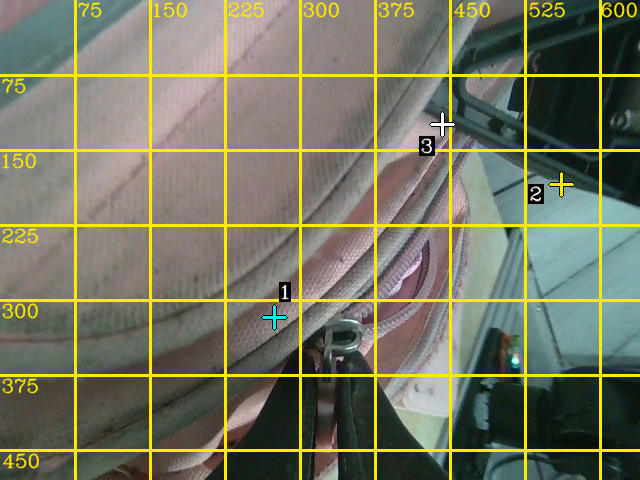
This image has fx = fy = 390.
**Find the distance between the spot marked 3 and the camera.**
I'd estimate 117 mm.

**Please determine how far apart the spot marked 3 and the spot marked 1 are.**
Somewhere around 76 mm.

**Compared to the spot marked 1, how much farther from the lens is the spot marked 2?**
That's about 493 mm.

